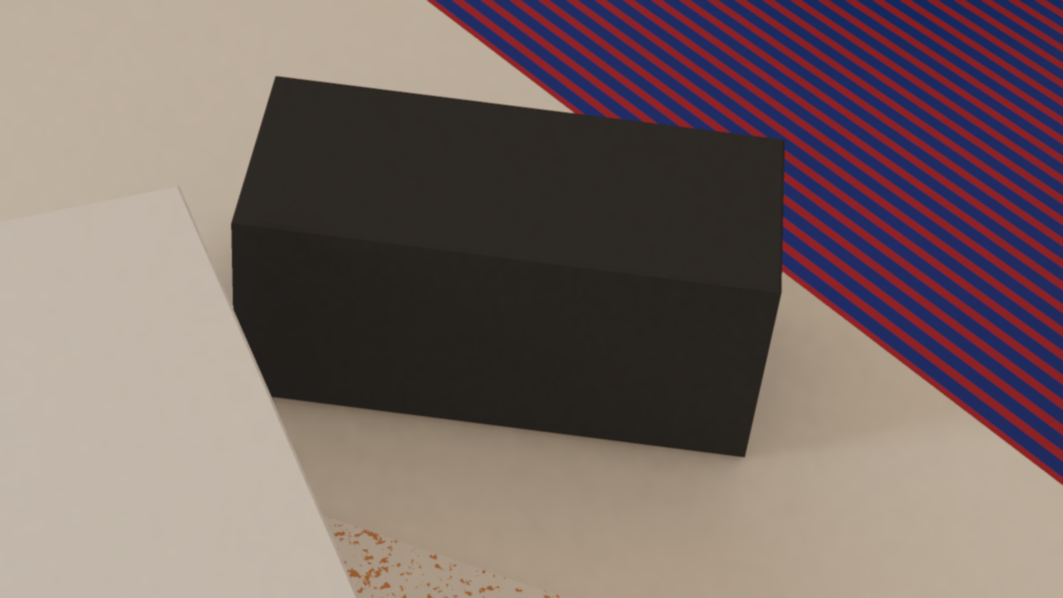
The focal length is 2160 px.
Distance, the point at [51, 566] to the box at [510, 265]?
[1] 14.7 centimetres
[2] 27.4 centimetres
[1]

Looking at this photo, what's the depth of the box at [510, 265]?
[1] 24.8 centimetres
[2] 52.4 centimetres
[2]

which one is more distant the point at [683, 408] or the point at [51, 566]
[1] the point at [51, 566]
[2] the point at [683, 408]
[2]

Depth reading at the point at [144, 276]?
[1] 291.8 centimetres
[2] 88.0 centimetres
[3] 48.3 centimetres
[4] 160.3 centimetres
[3]

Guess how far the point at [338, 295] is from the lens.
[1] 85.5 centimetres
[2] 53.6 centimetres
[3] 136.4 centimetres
[2]

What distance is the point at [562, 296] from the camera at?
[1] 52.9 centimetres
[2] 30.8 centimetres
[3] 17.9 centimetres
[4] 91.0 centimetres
[1]

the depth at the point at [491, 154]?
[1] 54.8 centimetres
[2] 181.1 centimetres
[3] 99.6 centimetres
[1]

